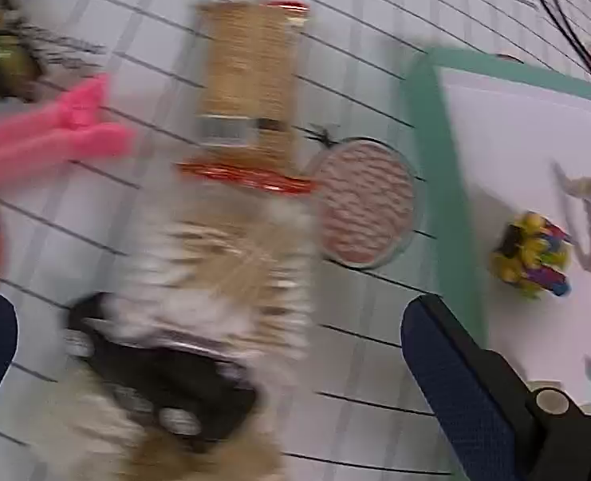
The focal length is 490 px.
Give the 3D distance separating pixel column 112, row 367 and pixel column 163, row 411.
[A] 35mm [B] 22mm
[B]
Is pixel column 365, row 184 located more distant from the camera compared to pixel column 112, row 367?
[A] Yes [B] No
[A]
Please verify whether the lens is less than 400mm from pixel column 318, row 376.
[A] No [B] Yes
[B]
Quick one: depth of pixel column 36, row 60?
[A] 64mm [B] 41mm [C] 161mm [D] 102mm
[C]
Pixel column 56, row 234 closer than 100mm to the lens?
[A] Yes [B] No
[B]
